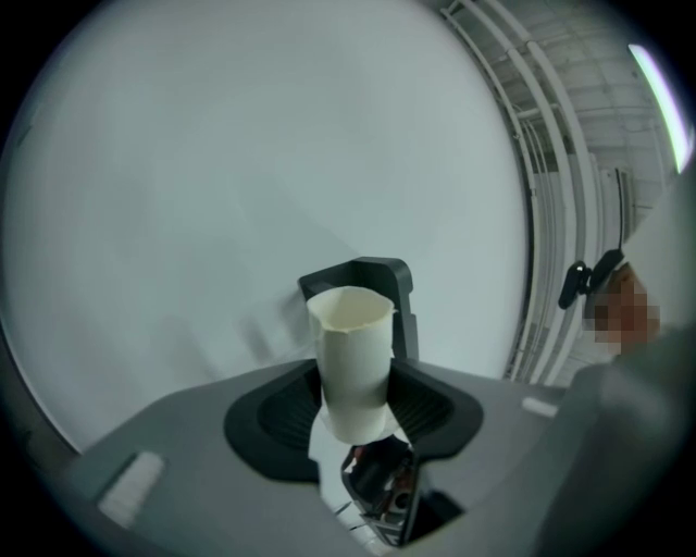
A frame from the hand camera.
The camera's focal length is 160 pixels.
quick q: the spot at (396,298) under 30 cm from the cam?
yep

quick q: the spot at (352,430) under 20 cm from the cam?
yep

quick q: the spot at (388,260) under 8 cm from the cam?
nope

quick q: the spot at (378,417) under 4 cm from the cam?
nope

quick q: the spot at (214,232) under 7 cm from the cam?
nope

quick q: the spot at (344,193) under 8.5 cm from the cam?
nope

